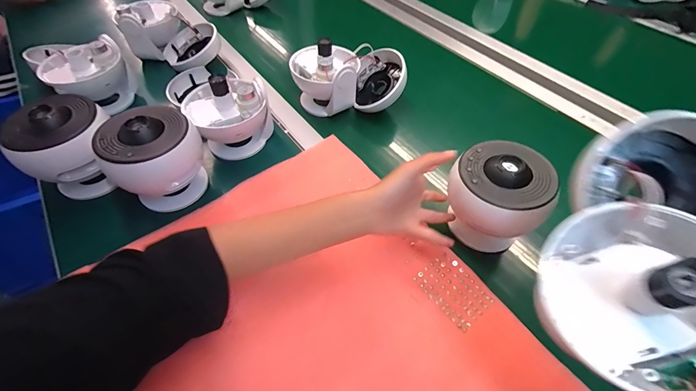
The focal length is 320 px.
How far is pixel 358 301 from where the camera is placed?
0.364 meters

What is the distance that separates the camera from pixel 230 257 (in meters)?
0.333

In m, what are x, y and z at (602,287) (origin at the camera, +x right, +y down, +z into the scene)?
(0.169, 0.061, 0.214)

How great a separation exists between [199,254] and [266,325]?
10.2 centimetres

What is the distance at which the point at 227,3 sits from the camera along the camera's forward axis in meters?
0.783

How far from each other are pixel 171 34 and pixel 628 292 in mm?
791

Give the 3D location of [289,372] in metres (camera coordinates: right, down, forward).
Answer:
(-0.059, 0.178, 0.324)

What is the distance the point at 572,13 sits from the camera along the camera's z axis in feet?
4.111

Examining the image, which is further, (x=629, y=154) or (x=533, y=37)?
(x=533, y=37)

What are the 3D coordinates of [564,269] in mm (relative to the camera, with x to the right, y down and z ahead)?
(148, 51, 220)

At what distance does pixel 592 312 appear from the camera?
20.8cm

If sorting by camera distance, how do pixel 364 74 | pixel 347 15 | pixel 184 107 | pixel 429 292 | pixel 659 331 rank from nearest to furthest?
pixel 659 331, pixel 429 292, pixel 184 107, pixel 364 74, pixel 347 15

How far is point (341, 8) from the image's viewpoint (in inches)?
46.57

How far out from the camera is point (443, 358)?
329 millimetres

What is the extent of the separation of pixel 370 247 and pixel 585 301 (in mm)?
226

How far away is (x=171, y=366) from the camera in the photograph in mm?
306

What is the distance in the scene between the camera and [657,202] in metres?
0.217

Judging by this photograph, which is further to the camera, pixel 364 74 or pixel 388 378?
pixel 364 74

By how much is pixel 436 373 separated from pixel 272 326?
0.174m

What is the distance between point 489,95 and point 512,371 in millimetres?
1309

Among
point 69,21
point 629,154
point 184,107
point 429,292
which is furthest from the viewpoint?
point 69,21

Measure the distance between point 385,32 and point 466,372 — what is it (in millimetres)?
1179
